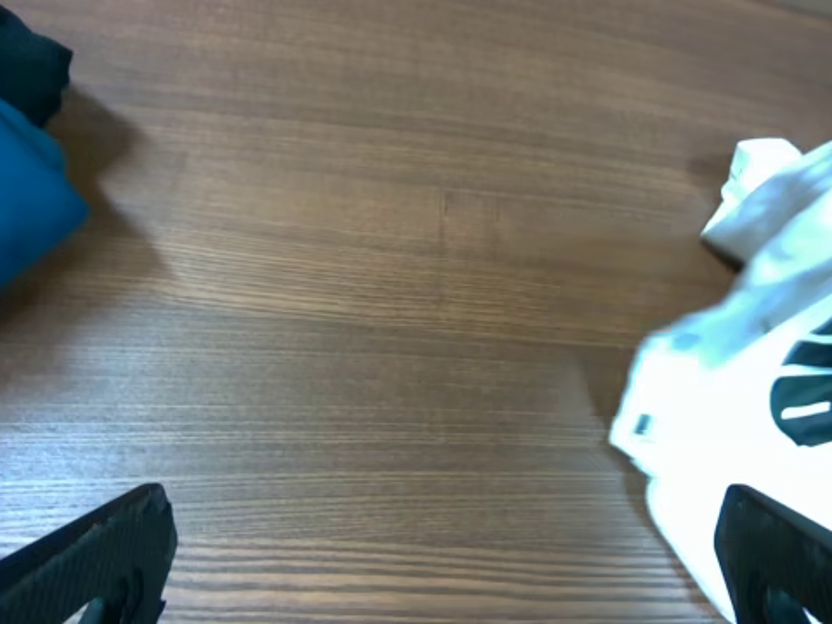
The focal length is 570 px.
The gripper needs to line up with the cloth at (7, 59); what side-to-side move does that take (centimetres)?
21cm left

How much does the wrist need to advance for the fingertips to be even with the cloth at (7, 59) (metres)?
0.22m

